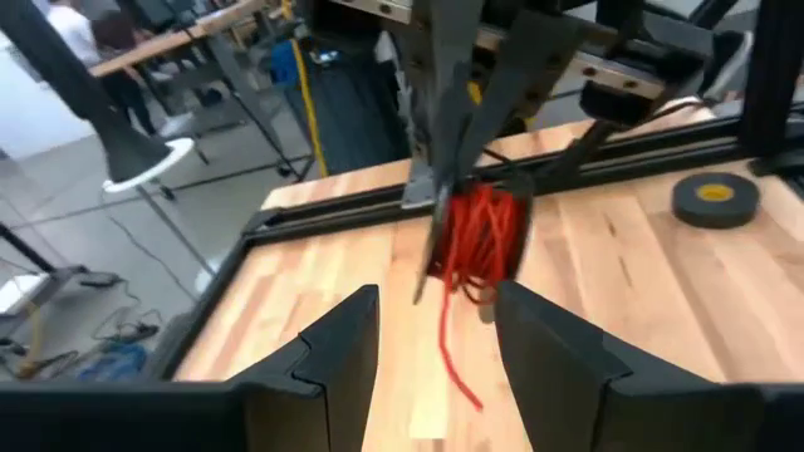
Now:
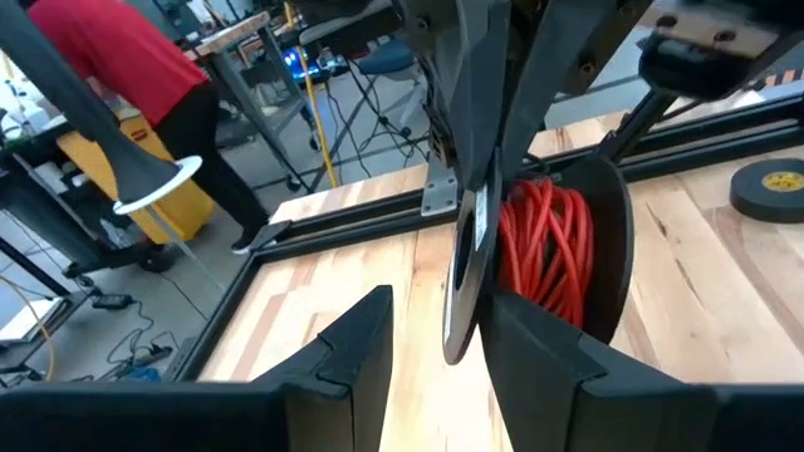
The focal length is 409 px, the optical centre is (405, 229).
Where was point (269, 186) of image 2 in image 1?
[259, 171]
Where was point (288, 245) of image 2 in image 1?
[278, 230]
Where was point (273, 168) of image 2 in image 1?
[263, 153]
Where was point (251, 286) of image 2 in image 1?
[241, 268]
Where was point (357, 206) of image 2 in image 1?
[344, 196]
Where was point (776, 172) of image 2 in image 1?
[710, 184]
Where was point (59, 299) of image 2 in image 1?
[45, 275]
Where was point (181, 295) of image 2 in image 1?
[169, 275]
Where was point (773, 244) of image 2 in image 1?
[699, 247]
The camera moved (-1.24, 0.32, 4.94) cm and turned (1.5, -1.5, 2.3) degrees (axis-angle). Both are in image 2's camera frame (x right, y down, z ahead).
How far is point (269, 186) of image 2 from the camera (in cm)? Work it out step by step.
Match in image 1: (259, 171)
Lens distortion: small
With the camera's turn undone = (259, 171) rotated by (-1.5, 1.5, -2.3) degrees = (269, 188)
Shift in y = 188 - 186 = 2 px, too small to triangulate
Depth ≈ 302.4 cm
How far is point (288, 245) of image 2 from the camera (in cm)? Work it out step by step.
Match in image 1: (278, 230)
Lens distortion: small
With the camera's turn undone = (278, 230) rotated by (-1.5, 1.5, -2.3) degrees = (290, 246)
Shift in x = 290 - 288 = 2 px, too small to triangulate
Depth ≈ 65.2 cm
